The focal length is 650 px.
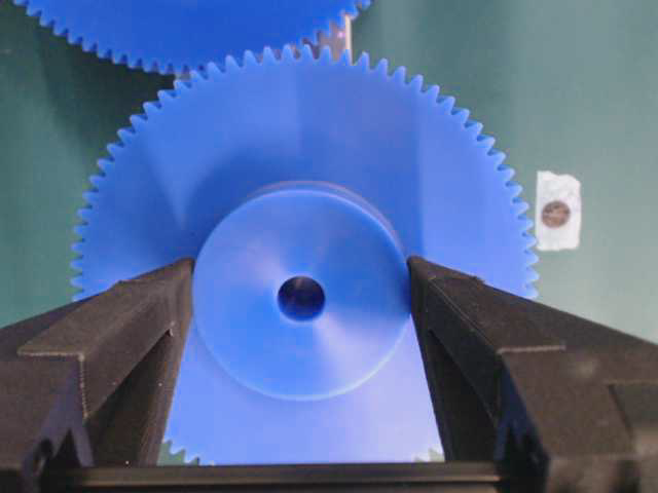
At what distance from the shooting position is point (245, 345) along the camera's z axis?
0.158 meters

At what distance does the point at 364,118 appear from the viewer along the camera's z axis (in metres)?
0.162

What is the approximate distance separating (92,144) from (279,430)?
15.2 cm

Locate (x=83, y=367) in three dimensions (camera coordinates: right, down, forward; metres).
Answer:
(-0.036, 0.019, 0.101)

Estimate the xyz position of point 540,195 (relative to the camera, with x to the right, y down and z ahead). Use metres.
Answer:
(0.090, -0.019, 0.264)

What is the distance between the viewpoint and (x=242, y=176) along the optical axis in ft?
0.541

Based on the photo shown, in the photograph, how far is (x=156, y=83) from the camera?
10.18 inches

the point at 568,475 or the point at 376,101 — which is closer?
the point at 568,475

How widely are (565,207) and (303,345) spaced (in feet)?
0.505

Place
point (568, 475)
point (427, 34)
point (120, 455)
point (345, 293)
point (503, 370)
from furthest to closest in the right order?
1. point (427, 34)
2. point (345, 293)
3. point (120, 455)
4. point (503, 370)
5. point (568, 475)

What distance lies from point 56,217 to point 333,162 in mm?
159

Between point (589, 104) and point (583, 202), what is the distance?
3.9 centimetres

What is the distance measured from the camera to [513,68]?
0.251m

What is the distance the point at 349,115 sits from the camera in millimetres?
161

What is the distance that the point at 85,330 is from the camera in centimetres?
11.0

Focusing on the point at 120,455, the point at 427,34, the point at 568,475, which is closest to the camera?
the point at 568,475

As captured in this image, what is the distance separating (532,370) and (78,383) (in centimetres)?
6.8

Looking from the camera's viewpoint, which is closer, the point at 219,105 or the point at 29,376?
the point at 29,376

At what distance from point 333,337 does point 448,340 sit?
39 millimetres

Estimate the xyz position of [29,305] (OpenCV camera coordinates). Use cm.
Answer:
(-12.5, 2.8, 28.4)

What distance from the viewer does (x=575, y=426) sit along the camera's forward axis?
0.080 metres

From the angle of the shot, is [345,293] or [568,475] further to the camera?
[345,293]

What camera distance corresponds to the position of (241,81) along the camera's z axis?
0.160 meters
